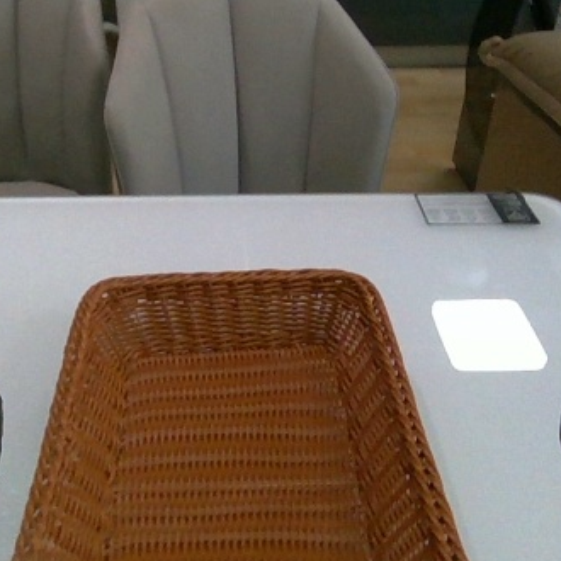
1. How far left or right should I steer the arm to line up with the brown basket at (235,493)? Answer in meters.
left: 0.002
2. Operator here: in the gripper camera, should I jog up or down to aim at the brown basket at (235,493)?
down
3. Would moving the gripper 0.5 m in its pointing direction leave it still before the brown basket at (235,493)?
No
